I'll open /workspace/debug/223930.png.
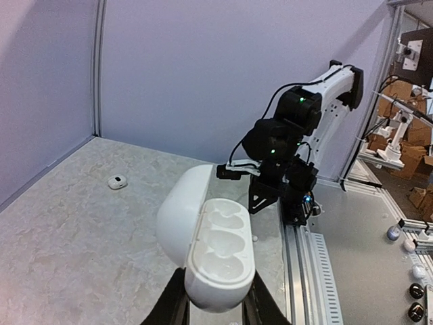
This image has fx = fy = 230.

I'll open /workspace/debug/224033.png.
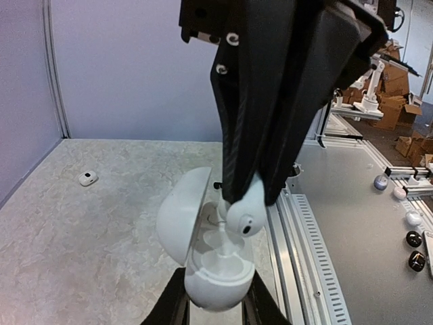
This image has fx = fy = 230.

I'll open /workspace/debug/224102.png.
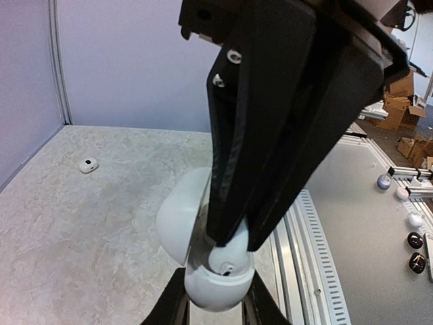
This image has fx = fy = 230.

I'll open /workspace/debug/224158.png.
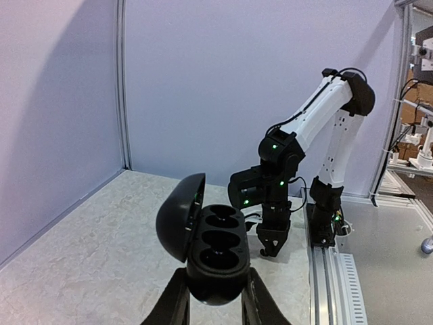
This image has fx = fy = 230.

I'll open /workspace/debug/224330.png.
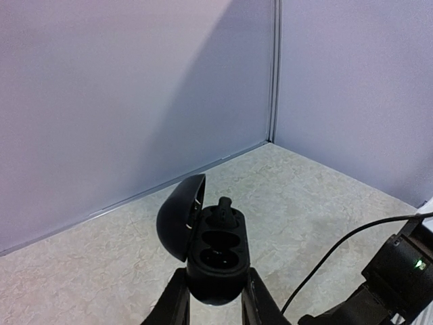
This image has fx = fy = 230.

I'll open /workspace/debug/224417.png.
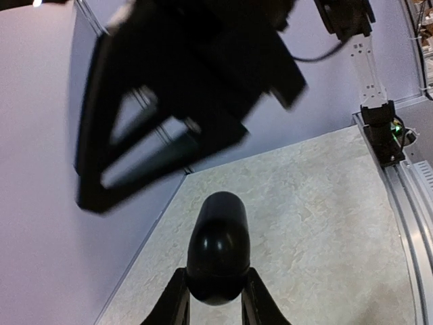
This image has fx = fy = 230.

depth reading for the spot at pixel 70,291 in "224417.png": 47.5 cm
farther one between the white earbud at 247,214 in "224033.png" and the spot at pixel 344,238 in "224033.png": The spot at pixel 344,238 in "224033.png"
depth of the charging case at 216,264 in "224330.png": 8.1 cm
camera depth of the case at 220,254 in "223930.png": 7.6 cm
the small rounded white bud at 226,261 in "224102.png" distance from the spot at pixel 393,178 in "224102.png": 83.9 cm
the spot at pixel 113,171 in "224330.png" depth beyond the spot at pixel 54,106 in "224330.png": 17.2 cm
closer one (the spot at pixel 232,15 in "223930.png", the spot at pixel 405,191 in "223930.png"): The spot at pixel 232,15 in "223930.png"
